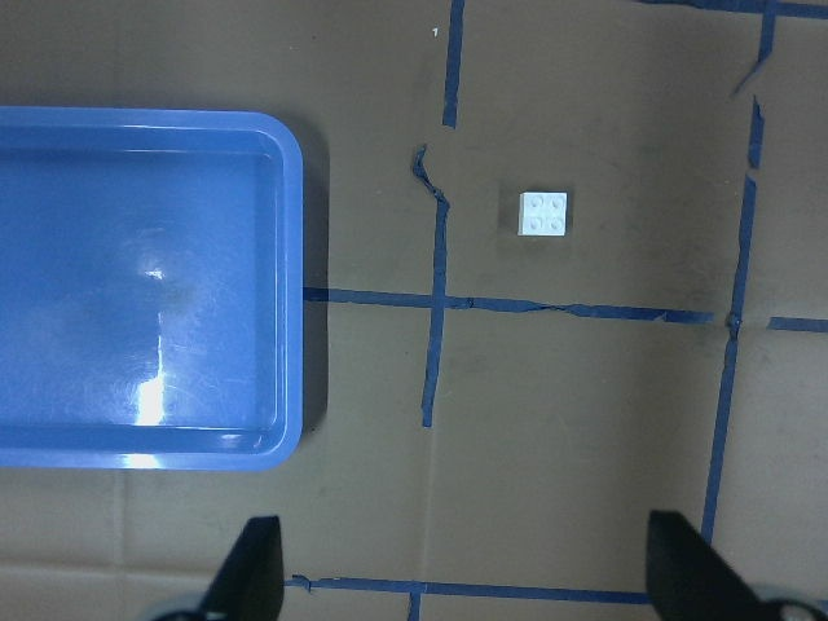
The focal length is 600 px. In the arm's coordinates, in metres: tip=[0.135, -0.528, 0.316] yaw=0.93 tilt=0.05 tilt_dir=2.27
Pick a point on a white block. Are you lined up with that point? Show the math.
White block: at (541, 219)
Spot straight below the gripper: (429, 363)
Error right in the image ≈ 0.084 m
Error up in the image ≈ 0.111 m
Image right, in the arm's axes = (cos(yaw), sin(yaw)) = (cos(0.93), sin(0.93)) = (0.598, 0.802)
Image up, in the arm's axes = (-sin(yaw), cos(yaw)) = (-0.802, 0.598)
Move = error right × image right + error up × image up = 0.084 × (0.598, 0.802) + 0.111 × (-0.802, 0.598) = (-0.039, 0.134) m
Goal = tip + move = (0.135, -0.528) + (-0.039, 0.134) = (0.096, -0.394) m
Distance to move = √((-0.039)² + 0.134²) = 0.140 m
Lined up (within 0.02 m)? 0.140 ≥ 0.02, so no
